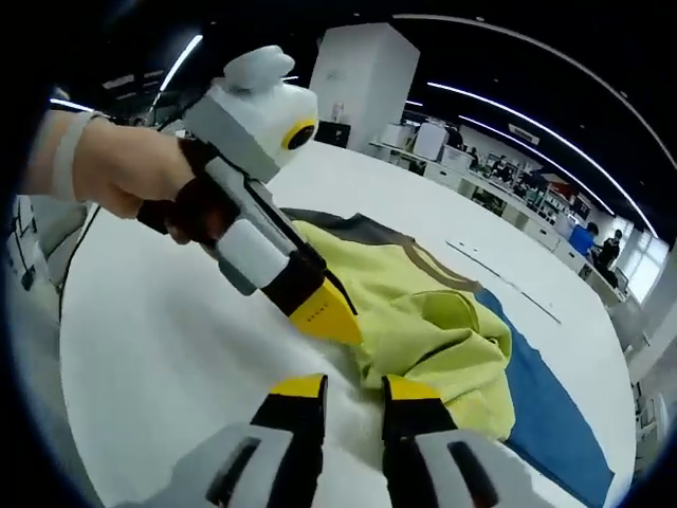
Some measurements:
**Question:** Tell me the distance from the camera to point column 212, row 341.
**Answer:** ~140 mm

**Question:** Point column 164, row 218 — depth?
**Answer:** ~99 mm

**Question:** How far is point column 211, row 219 from where the picture was taken?
**Answer:** ~99 mm

**Question:** what is distance of point column 516, row 159 to the camera
**Answer:** ~3857 mm

